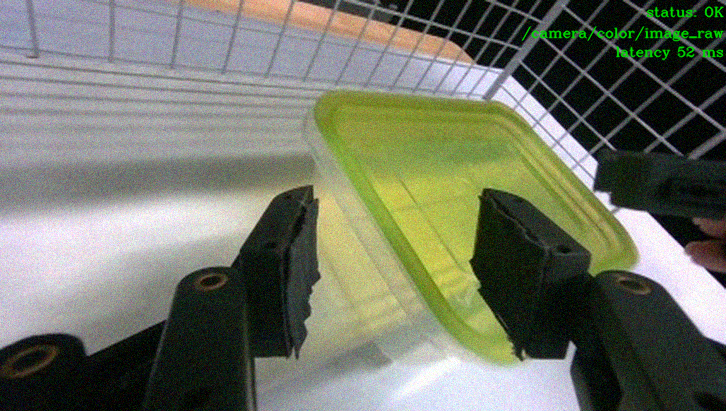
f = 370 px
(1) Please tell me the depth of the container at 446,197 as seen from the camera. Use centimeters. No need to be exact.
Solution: 17
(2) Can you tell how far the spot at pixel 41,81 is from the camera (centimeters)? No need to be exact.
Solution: 14
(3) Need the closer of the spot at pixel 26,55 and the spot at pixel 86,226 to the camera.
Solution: spot at pixel 86,226
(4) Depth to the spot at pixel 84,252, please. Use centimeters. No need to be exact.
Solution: 11
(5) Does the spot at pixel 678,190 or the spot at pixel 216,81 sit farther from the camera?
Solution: spot at pixel 216,81
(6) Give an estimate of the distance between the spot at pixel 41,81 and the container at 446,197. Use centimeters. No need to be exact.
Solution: 17
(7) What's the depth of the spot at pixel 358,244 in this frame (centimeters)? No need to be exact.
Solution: 17
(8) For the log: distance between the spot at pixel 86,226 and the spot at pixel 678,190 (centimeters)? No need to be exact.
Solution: 23
